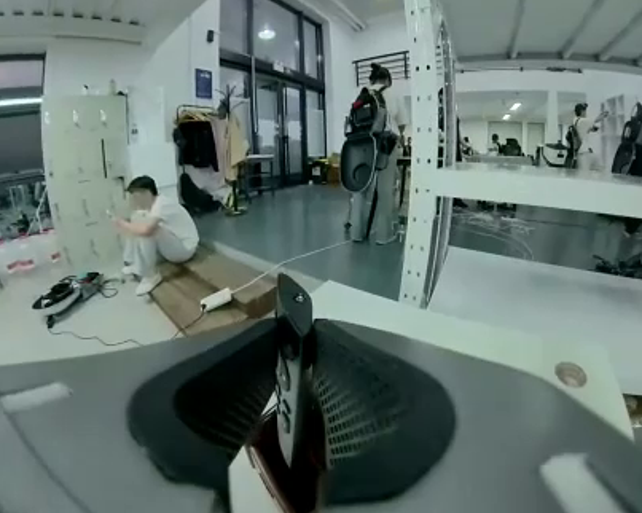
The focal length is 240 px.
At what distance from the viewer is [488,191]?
0.390 metres

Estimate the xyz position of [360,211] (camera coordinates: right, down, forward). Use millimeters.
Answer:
(346, -381, 2041)

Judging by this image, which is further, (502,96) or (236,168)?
(502,96)

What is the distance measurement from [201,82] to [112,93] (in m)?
1.373

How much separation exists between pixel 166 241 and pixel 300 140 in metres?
4.020

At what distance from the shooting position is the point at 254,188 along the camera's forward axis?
4.063 metres

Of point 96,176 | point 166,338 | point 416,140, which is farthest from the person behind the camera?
point 96,176

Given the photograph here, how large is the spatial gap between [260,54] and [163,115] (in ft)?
8.142

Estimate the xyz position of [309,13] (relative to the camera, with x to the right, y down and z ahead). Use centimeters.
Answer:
(-11.9, -536.0, 369.9)

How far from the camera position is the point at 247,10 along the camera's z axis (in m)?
2.787

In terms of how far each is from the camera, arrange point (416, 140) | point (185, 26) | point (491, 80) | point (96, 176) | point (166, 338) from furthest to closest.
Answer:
1. point (491, 80)
2. point (185, 26)
3. point (96, 176)
4. point (166, 338)
5. point (416, 140)

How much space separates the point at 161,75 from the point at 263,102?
6.892 ft

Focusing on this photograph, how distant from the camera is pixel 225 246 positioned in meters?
2.113

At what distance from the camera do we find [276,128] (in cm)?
426.9

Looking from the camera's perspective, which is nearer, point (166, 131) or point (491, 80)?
point (166, 131)

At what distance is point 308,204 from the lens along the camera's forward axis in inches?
137.00

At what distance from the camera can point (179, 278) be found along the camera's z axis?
1.859 meters

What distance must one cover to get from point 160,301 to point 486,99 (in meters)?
6.351

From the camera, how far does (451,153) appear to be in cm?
85.2

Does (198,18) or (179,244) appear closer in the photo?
(179,244)

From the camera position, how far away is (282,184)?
4.761 m

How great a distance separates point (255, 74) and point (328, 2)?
258.9 cm

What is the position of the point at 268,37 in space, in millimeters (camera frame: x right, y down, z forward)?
(-953, -4176, 3369)
